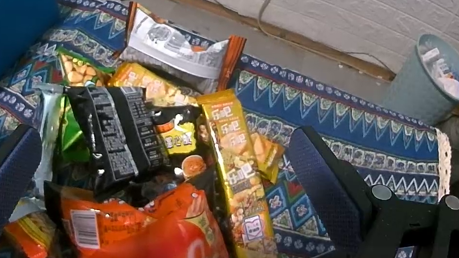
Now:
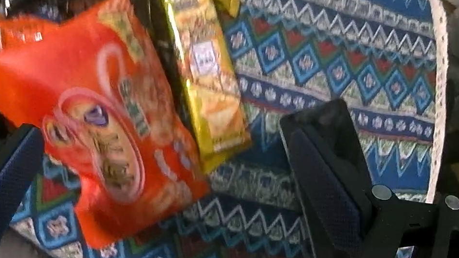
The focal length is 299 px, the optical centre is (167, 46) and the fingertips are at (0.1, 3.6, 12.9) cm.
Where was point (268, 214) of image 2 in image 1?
out of view
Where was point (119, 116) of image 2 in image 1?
out of view
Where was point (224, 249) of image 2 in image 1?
out of view
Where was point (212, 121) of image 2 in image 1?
out of view
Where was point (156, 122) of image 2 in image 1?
out of view
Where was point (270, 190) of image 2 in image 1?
out of view
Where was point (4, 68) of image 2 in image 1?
[112, 254]
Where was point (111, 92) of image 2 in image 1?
out of view
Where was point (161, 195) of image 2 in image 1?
out of view
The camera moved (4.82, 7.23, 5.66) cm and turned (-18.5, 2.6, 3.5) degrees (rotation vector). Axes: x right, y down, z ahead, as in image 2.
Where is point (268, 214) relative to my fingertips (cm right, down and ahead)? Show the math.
Same point in image 1: out of view, so can't triangulate
Estimated depth ~ 19.7 cm
Right of the camera ~ 7.9 cm
Down from the camera ~ 13.2 cm
From the fingertips = (right, down, depth) - fingertips = (7.9, 13.2, 19.7) - (0.1, 3.6, 12.9) = (7.8, 9.6, 6.8) cm
Would the fingertips close on that exact spot? no
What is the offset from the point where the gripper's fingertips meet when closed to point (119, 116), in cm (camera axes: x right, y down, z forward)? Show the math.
Same point in image 1: out of view, so can't triangulate
Estimated depth ~ 14.8 cm
Right of the camera = (x - centre x) * depth / focal length = (119 - 167) * 14.8 / 299 = -2.4 cm
Down from the camera = (y - centre y) * depth / focal length = (116 - 46) * 14.8 / 299 = 3.5 cm
From the fingertips = (right, down, depth) - fingertips = (-2.4, 3.5, 14.8) - (0.1, 3.6, 12.9) = (-2.5, -0.1, 1.9) cm
Would the fingertips close on that exact spot? no
